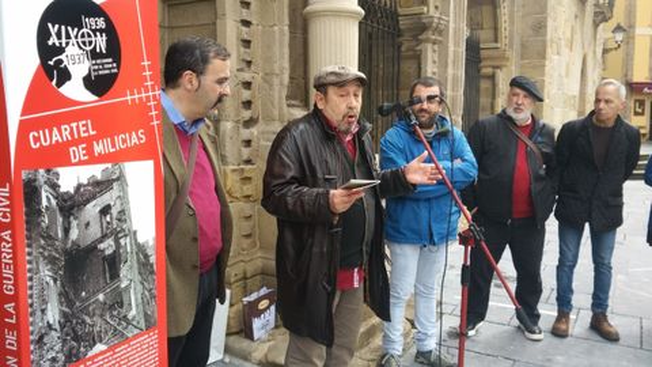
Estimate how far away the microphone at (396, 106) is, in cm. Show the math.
Edges: (376, 110), (420, 102)
True size across the line of sight ~ 22.3 cm
Size in the image = sqrt((420 - 376)**2 + (110 - 102)**2) = 45 px
Focal length ~ 560 px
Depth = focal length * true size / size in the image = 560 * 22.3 / 45 = 277.5 cm
